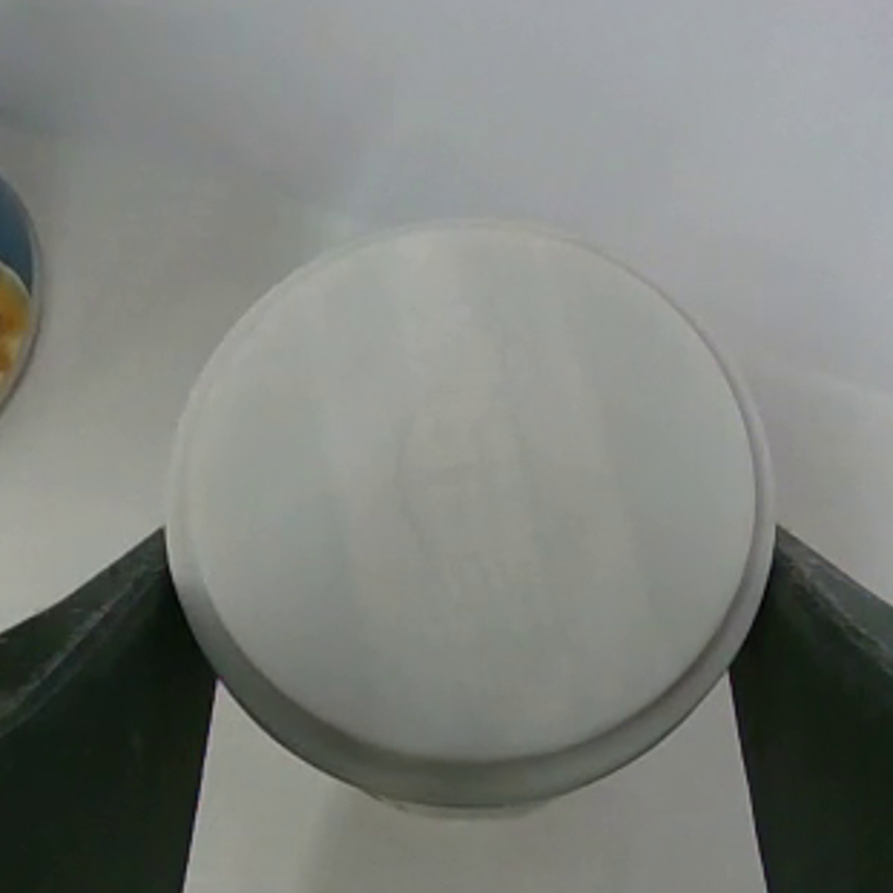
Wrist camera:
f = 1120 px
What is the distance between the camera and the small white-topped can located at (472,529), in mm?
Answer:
115 mm, roughly.
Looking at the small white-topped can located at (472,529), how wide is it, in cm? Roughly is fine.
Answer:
My estimate is 6 cm.
